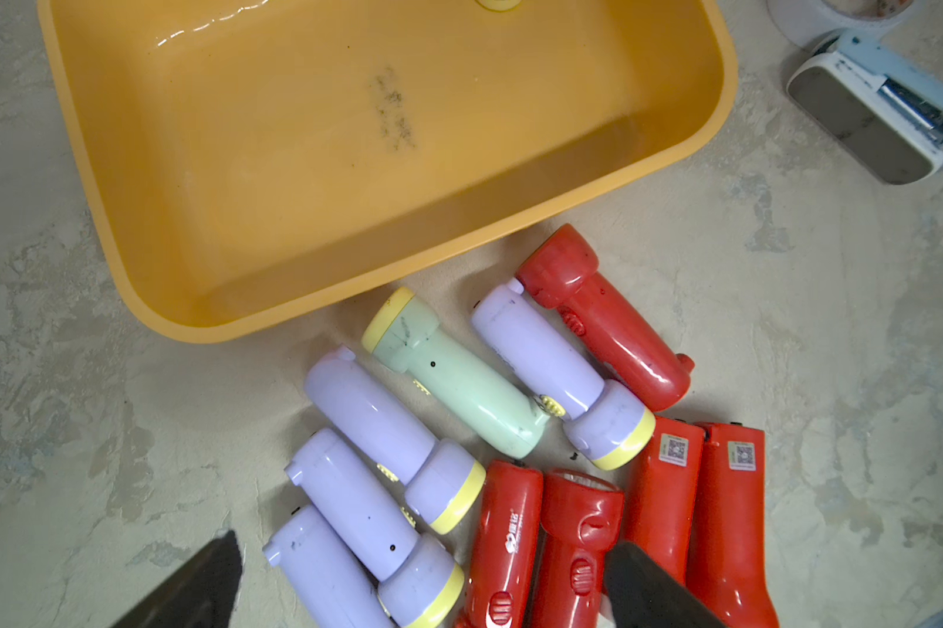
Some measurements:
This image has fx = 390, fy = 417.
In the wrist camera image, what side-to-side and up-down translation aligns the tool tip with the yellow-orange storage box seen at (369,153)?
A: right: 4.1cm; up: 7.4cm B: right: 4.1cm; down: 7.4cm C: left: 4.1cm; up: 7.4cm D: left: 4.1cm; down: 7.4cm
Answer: C: left: 4.1cm; up: 7.4cm
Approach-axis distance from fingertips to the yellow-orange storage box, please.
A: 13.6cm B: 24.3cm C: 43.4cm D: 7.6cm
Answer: B: 24.3cm
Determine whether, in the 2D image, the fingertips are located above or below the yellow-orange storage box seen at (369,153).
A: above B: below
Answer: B: below
